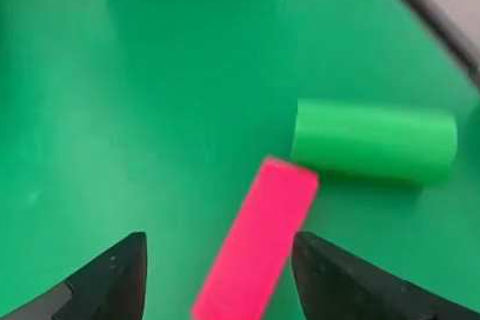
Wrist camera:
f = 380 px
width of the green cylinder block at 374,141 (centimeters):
2.8
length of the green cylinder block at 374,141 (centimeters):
6.0
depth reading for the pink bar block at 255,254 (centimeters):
14.8
